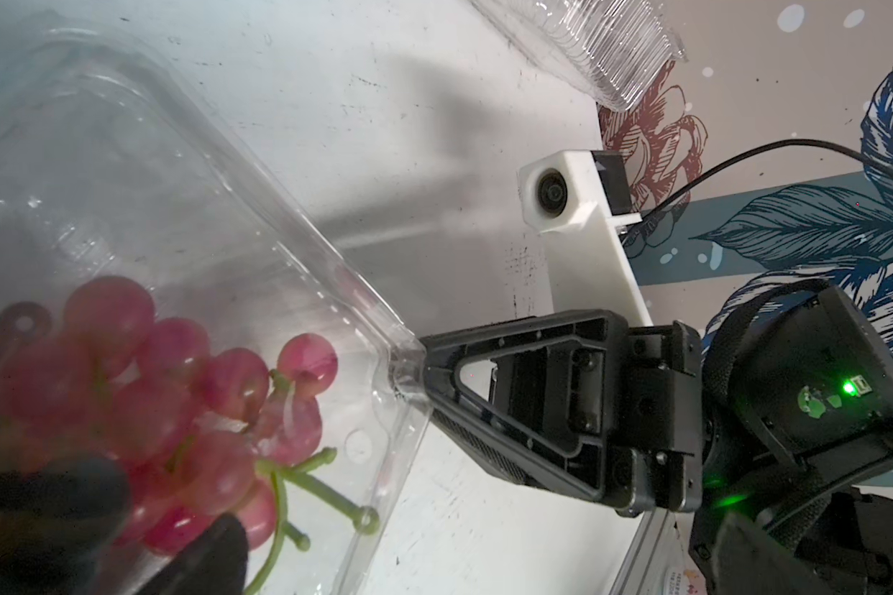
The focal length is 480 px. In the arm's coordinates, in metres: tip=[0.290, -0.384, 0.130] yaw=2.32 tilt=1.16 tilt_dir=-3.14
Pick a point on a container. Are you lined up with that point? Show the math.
Container: pixel (65, 174)
Going straight down, the gripper lands at: (271, 502)
Error right in the image ~ -0.045 m
Error up in the image ~ 0.083 m
Image right, in the arm's axes = (cos(yaw), sin(yaw)) = (cos(2.32), sin(2.32)) = (-0.681, 0.732)
Image up, in the arm's axes = (-sin(yaw), cos(yaw)) = (-0.732, -0.681)
Move = error right * image right + error up * image up = -0.045 * (-0.681, 0.732) + 0.083 * (-0.732, -0.681) = (-0.030, -0.089) m
New position = tip + move = (0.290, -0.384) + (-0.030, -0.089) = (0.260, -0.473) m
Length of the move = sqrt((-0.030)**2 + (-0.089)**2) = 0.094 m
Lined up (within 0.02 m)? 0.094 >= 0.02, so no
